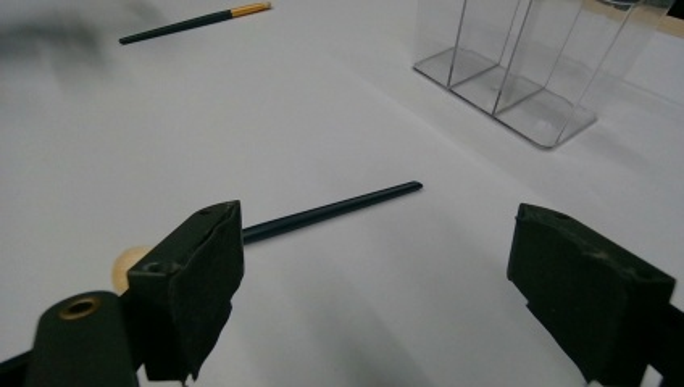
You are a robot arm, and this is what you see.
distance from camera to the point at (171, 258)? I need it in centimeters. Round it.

About 7 centimeters.

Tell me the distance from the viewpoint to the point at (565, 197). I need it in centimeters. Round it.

About 19 centimeters.

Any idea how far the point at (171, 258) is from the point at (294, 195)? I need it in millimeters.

About 136 millimeters.

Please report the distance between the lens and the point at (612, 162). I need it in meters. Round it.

About 0.20 meters.

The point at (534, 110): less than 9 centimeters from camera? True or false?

False.

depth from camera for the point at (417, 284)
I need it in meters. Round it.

About 0.16 meters.

